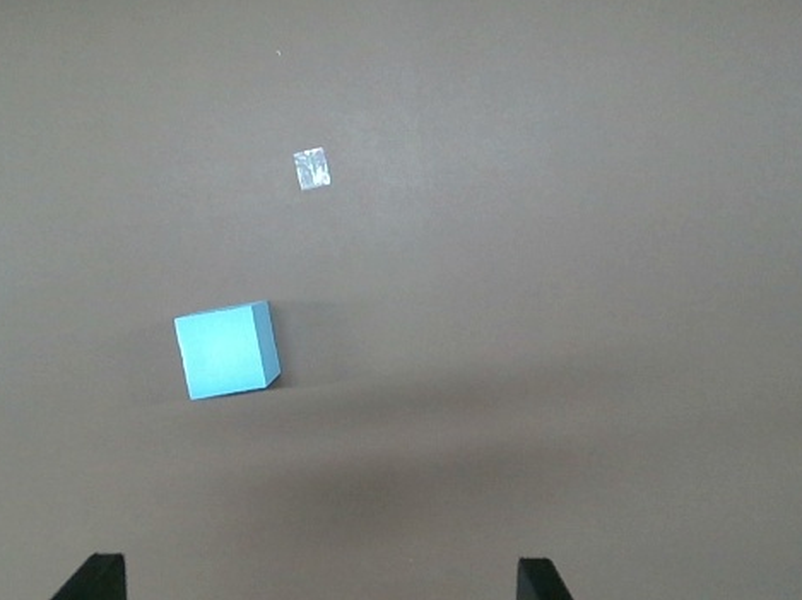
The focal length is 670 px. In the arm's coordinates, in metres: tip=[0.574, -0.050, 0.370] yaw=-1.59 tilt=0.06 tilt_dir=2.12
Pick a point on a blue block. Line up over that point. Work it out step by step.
Blue block: at (226, 346)
Going straight down, the gripper lands at: (379, 339)
Gap right in the image ≈ -0.108 m
Gap up in the image ≈ 0.006 m
Image right, in the arm's axes = (cos(yaw), sin(yaw)) = (cos(-1.59), sin(-1.59)) = (-0.019, -1.000)
Image up, in the arm's axes = (-sin(yaw), cos(yaw)) = (1.000, -0.019)
Move = gap right × image right + gap up × image up = -0.108 × (-0.019, -1.000) + 0.006 × (1.000, -0.019) = (0.008, 0.108) m
Goal = tip + move = (0.574, -0.050) + (0.008, 0.108) = (0.582, 0.058) m
Length of the move = √(0.008² + 0.108²) = 0.108 m
Already lined up (within 0.02 m)? 0.108 ≥ 0.02, so no
